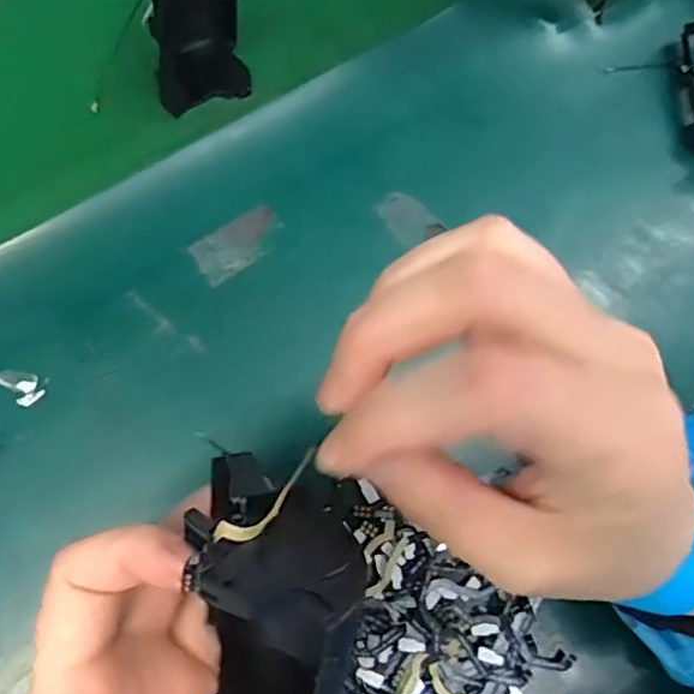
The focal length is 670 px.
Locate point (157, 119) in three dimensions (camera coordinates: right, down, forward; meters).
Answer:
(-0.097, -0.110, 0.330)

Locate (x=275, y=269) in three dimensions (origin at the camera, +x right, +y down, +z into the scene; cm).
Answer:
(-3.6, -3.3, 30.9)

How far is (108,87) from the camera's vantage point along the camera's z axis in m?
0.317

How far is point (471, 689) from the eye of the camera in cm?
26.5

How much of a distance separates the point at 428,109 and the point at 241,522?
0.253 m

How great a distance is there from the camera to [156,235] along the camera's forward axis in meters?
0.296

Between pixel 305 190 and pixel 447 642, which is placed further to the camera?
pixel 305 190

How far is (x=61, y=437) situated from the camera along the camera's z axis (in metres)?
0.264

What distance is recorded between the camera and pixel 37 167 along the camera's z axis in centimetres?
31.0

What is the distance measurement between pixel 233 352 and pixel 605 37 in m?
0.258

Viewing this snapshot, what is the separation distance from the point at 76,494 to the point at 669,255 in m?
0.298

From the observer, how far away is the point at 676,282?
350 millimetres

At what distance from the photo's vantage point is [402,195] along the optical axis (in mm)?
333

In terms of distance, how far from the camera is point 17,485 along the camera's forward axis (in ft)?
0.831

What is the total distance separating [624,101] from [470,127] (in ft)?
0.297

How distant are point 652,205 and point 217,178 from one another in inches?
8.40

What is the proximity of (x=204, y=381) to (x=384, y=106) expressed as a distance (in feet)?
0.521

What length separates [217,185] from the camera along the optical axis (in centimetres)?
30.8

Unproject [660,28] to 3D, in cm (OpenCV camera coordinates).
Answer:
(16.1, -16.6, 39.9)
